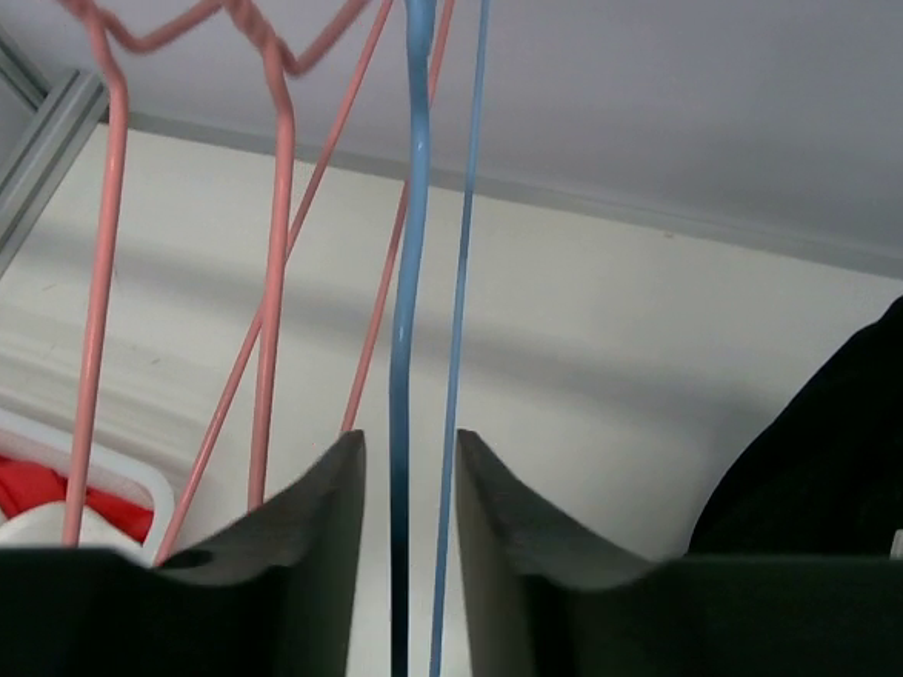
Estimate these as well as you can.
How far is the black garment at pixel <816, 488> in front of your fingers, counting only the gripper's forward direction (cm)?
6.7 cm.
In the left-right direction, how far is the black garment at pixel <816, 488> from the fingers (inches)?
For the black garment at pixel <816, 488>: 8.1 in right.
